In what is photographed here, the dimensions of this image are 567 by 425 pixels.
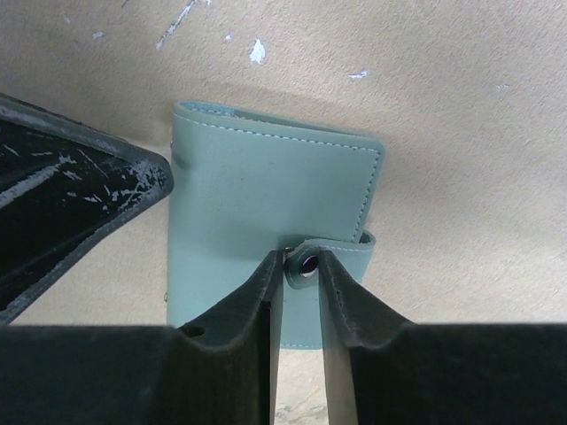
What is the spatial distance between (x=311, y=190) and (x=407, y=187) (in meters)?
0.047

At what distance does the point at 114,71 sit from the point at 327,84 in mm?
75

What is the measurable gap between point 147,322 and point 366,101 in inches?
5.91

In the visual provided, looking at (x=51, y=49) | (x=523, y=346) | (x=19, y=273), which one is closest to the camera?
(x=523, y=346)

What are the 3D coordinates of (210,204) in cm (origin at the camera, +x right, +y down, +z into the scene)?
(-2.6, -0.3, 14.1)

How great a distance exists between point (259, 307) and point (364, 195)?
0.069 m

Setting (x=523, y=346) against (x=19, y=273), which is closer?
(x=523, y=346)

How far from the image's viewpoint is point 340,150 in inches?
5.21

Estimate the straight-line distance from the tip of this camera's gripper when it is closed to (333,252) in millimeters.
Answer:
13

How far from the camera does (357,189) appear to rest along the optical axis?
0.140 metres

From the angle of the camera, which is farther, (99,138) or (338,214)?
(338,214)

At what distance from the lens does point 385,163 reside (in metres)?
0.155

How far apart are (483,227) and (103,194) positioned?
154 mm

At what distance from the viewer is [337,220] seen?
0.146 metres

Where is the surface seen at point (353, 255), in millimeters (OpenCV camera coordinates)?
(29, 17, 154)

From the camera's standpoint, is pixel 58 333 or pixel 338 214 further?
pixel 338 214

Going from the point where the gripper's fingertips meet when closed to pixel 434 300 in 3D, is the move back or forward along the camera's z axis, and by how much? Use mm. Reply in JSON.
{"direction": "forward", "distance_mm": 43}

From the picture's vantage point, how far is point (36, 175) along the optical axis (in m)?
0.093

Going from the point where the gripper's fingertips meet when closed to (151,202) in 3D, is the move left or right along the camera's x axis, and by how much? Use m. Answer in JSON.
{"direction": "left", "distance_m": 0.047}

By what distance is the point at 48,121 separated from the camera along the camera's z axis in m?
0.090

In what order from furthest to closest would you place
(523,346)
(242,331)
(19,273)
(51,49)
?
(51,49), (19,273), (242,331), (523,346)

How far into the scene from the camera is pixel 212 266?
0.513ft

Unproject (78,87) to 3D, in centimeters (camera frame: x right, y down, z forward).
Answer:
(-7.3, -4.4, 14.1)

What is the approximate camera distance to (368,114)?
5.72 inches

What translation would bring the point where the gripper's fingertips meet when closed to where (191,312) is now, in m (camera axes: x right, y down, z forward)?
(-0.047, 0.026, 0.021)

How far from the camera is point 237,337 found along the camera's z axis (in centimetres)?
6.8

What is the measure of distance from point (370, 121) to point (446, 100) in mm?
30
